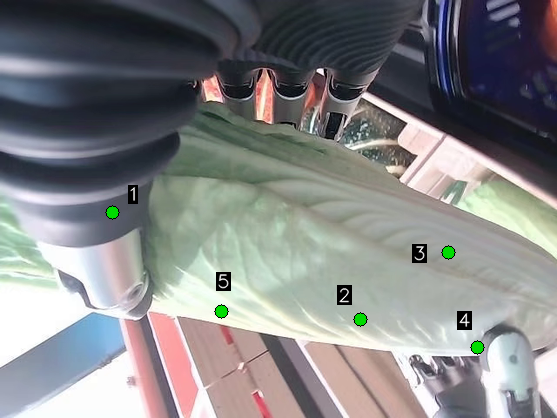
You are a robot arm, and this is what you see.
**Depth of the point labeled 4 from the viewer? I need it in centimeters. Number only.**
11.9

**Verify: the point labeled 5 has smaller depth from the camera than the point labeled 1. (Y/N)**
N.

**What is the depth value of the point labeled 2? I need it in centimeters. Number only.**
11.0

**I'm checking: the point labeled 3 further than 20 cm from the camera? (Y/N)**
N.

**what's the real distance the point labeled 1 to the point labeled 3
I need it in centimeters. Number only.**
11.7

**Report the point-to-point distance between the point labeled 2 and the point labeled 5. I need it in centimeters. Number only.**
5.6

